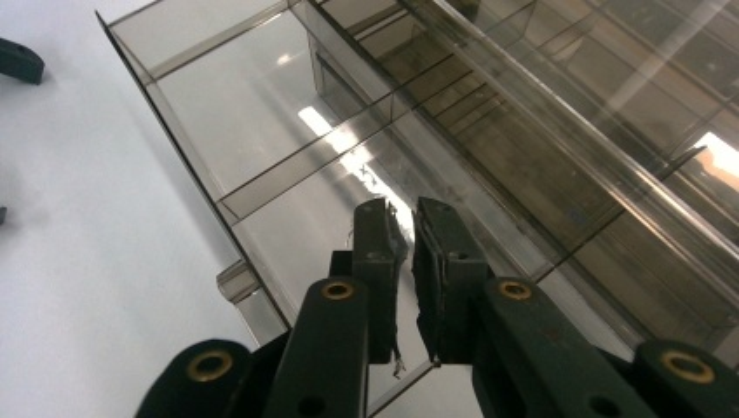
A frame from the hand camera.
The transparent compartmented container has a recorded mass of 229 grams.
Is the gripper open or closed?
The gripper is nearly closed, with only a narrow gap between its fingers.
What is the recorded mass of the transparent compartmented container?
The recorded mass of the container is 229 grams.
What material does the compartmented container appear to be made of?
It appears to be made of clear plastic, such as acrylic.
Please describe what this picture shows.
A black robotic gripper is positioned above a transparent, compartmented container with a drawer-like section, resting on a white surface.
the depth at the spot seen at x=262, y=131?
roughly 22.0 centimetres
